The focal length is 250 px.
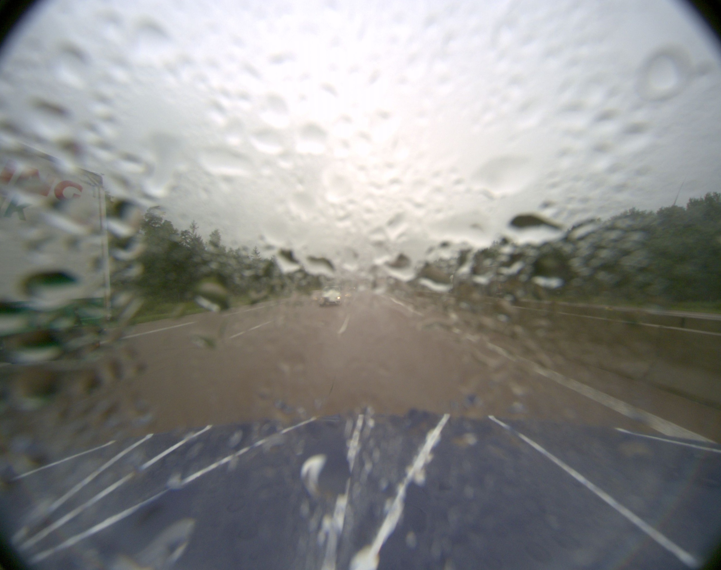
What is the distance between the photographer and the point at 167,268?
1376 inches

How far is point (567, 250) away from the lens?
182 ft

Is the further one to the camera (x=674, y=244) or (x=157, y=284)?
(x=674, y=244)

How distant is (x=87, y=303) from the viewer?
491 cm

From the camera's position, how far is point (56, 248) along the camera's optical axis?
14.7 feet

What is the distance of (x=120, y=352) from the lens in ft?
22.9

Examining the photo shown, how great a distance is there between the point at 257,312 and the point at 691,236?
200 feet

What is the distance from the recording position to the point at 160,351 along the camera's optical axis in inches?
276

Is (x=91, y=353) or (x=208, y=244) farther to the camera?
(x=208, y=244)

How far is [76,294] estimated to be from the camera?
4.75 meters

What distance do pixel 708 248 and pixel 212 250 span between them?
3039 inches

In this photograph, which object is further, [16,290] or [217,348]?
[217,348]

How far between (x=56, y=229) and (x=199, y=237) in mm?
41421

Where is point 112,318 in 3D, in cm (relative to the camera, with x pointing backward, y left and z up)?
(-541, 533, -66)

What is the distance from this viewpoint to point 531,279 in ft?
89.4

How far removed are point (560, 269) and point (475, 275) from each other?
3705 cm

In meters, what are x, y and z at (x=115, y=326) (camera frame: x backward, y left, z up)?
(-5.46, 5.31, -0.83)

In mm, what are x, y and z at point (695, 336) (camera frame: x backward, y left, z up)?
(-4840, -6378, -920)

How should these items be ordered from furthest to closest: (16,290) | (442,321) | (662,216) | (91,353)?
(662,216), (442,321), (91,353), (16,290)

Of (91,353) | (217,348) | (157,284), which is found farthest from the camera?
(157,284)

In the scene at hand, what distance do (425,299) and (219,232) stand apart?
44.9 meters

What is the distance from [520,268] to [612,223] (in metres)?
41.9

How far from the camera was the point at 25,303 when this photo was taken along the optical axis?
3995mm
